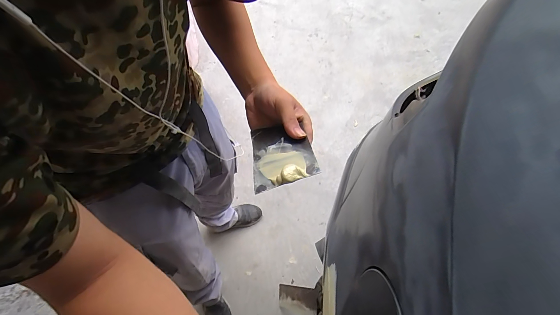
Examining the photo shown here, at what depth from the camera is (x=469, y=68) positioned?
28.2 centimetres

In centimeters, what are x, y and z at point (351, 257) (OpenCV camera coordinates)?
(11.6, 16.2, 42.3)

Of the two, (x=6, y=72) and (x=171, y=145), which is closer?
(x=6, y=72)

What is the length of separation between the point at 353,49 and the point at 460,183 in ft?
5.753

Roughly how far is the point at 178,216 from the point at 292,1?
2007 millimetres

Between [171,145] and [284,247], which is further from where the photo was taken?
[284,247]

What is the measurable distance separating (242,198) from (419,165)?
3.653 feet

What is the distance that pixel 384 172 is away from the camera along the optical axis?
38.1cm

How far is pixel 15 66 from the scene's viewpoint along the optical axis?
17.2 cm

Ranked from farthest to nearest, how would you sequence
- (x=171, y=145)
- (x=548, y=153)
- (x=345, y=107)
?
(x=345, y=107) → (x=171, y=145) → (x=548, y=153)

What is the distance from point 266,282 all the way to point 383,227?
958mm

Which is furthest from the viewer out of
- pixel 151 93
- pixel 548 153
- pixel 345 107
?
pixel 345 107

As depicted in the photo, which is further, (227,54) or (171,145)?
(171,145)

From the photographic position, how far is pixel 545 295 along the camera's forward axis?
0.169 meters

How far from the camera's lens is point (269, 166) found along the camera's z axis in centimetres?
30.9

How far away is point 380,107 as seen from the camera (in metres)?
1.530

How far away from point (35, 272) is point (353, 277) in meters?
0.369

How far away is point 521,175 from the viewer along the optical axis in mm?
205

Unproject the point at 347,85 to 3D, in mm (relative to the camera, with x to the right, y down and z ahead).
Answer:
(425, -450, 1646)

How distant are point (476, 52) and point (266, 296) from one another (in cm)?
113.3

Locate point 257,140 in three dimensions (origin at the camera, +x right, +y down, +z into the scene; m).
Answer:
(-0.030, -0.023, 0.358)

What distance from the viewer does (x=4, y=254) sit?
19.7 centimetres

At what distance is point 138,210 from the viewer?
506mm
